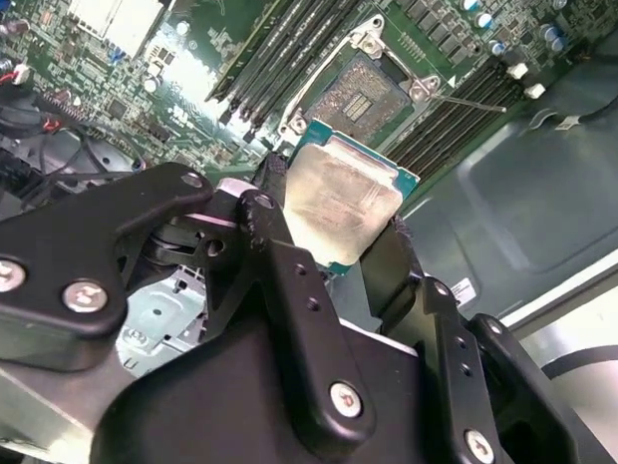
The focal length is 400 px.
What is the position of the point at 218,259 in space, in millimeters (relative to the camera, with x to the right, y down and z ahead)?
(-24, 8, 107)

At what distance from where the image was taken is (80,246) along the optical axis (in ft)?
0.219

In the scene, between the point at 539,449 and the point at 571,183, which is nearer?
the point at 539,449

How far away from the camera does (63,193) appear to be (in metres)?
0.267

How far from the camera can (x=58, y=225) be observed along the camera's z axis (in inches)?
2.70

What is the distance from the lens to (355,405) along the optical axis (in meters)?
0.062

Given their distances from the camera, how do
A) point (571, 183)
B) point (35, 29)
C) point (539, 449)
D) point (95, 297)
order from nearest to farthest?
point (95, 297), point (539, 449), point (571, 183), point (35, 29)

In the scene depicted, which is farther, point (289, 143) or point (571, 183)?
point (289, 143)

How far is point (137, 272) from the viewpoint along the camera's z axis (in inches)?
3.75

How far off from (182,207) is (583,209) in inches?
8.01

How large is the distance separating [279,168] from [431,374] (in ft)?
0.272

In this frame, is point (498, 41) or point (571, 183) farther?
point (498, 41)

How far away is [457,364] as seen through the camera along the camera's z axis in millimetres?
85

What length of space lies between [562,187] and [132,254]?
0.754 ft

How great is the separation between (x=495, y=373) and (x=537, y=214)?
155 millimetres

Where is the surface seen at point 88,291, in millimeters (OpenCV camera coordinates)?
(-34, 9, 60)

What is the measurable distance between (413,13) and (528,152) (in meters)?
0.117

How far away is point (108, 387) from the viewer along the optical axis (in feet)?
0.194

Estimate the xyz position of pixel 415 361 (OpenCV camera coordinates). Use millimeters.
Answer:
(24, 30, 91)

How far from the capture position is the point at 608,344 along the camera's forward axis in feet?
1.053

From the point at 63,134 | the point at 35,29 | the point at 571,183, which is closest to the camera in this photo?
the point at 571,183

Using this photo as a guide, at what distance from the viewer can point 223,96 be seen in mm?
275

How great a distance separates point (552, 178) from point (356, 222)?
0.154 meters
